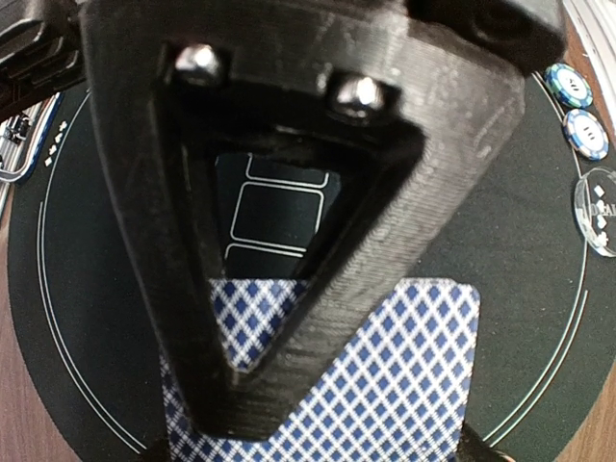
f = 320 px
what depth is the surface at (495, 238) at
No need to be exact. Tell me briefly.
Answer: Roughly 16 cm from the viewpoint.
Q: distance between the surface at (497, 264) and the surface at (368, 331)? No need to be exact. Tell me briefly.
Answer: Straight line: 12 cm.
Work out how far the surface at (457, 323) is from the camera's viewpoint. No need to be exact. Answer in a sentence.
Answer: It's 7 cm away.
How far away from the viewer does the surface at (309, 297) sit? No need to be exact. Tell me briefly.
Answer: 5 cm, roughly.
